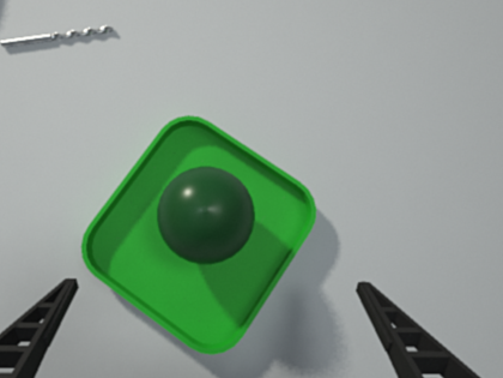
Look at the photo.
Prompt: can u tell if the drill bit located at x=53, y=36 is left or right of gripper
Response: Pretty sure it's left.

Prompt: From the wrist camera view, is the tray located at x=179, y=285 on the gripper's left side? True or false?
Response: True.

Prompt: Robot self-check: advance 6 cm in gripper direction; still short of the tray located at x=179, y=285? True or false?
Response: False.

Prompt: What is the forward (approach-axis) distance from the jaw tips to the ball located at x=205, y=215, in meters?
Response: Roughly 0.011 m.

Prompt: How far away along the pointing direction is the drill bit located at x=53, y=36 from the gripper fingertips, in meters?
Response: 0.109 m in the pointing direction.

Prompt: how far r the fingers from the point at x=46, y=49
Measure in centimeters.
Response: Around 16.1 cm, I'd say.

